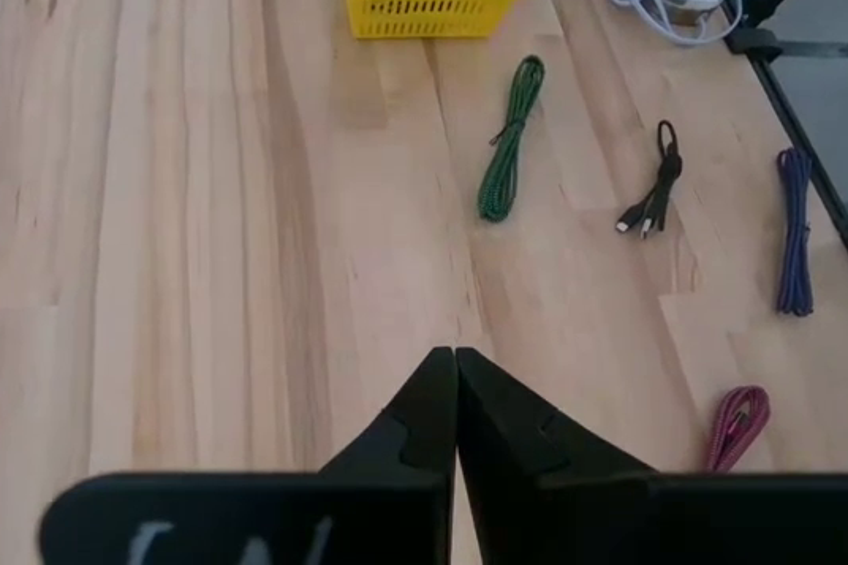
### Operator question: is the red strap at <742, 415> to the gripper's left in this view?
No

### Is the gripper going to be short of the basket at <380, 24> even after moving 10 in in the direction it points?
Yes

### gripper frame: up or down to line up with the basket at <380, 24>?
It's up.

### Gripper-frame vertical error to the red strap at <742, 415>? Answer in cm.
Go 15.3 cm down.

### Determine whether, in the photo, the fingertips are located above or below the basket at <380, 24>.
The fingertips appear below the basket at <380, 24> in the photo.

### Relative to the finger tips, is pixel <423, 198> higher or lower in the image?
In the image, pixel <423, 198> appears higher than the finger tips.

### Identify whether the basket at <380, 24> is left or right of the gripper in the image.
Looks like left.

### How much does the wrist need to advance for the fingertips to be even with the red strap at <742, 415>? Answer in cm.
About 20.9 cm.

